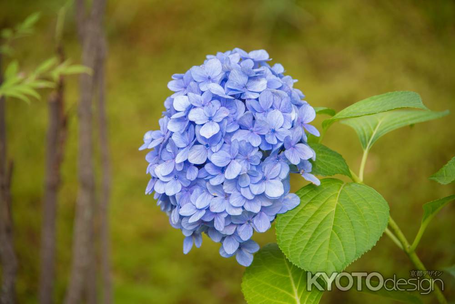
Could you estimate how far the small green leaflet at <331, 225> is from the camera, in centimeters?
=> around 51.8 centimeters
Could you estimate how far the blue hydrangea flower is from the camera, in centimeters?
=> around 49.5 centimeters
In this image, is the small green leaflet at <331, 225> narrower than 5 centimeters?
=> nope
